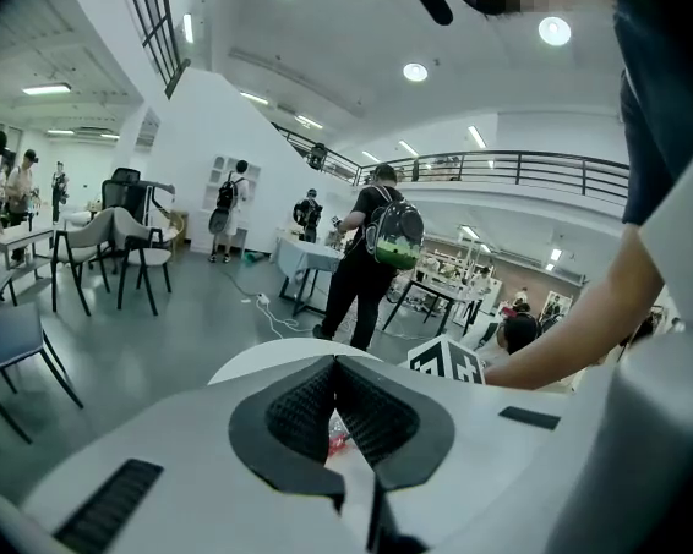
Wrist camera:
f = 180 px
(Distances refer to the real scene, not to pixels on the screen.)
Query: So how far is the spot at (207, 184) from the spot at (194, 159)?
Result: 2.0 ft
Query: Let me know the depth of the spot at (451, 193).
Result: 13.4 ft
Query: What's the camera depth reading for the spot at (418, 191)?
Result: 15.6 ft
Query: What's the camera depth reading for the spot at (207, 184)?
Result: 9.5 ft
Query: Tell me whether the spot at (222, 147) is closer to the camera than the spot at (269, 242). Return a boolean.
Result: True
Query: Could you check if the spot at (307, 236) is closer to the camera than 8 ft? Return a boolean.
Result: False
